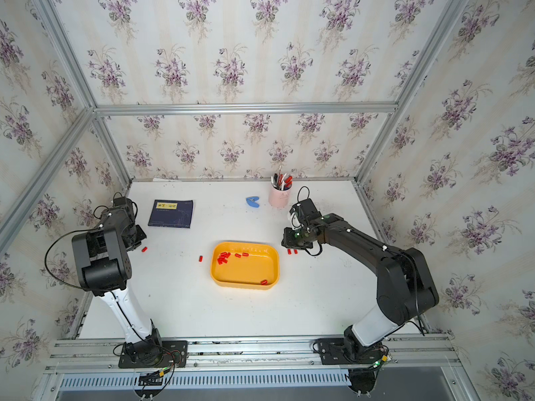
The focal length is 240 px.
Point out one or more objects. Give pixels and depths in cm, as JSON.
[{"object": "aluminium front rail", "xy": [407, 352], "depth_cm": 75.8}, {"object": "pink pen cup", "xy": [278, 198], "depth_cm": 107.7}, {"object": "dark blue notebook", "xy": [164, 212], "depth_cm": 107.8}, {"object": "blue plastic clip", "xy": [251, 200], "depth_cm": 112.8}]
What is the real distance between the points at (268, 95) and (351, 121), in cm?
38.2
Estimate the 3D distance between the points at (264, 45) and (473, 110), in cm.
66.3
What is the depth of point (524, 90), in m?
0.599
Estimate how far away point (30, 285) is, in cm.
67.8
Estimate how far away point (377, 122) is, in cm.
103.0
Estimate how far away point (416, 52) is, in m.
0.838
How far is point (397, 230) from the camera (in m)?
1.025
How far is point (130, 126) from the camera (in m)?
1.037
